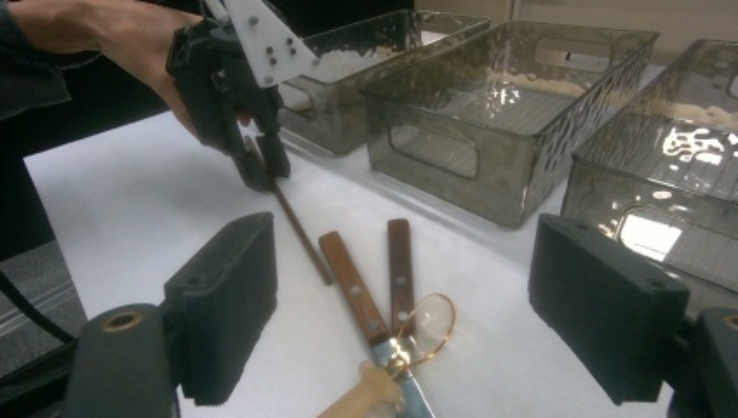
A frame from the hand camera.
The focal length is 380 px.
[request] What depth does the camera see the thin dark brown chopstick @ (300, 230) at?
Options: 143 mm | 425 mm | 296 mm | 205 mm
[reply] 296 mm
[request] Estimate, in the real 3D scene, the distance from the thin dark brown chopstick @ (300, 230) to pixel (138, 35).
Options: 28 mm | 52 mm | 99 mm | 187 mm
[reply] 187 mm
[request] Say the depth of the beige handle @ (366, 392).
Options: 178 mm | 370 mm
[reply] 178 mm
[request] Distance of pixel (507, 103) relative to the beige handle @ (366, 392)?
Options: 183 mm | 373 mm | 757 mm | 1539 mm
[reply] 373 mm
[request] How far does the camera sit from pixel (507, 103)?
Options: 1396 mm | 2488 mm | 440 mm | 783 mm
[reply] 440 mm
